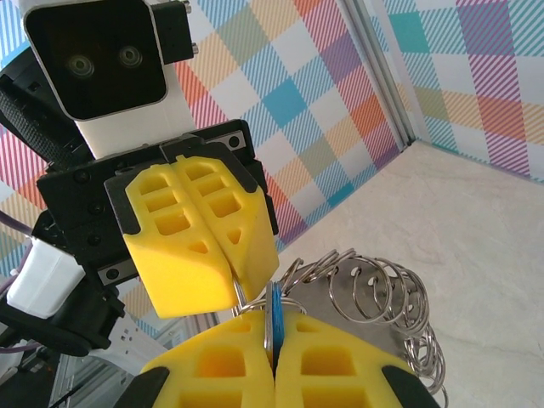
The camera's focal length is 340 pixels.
Could you estimate how far the spot at 488,230 is from the camera? I need it in mm. Leave out the unit.
620
Farther one, the spot at 128,150 or the spot at 520,155?
spot at 520,155
Estimate how far from the lens the spot at 470,333 is. I need it in mm. Leave out the unit.
522
How far is the spot at 87,114 away from the spot at 520,155? I need it in mm. Leave out the unit.
768
Taking 1800 mm as the threshold, is the spot at 473,138 beyond it from the camera?
No
I'd like to know which is nearer the camera: the spot at 318,65 or the spot at 87,114.
spot at 87,114
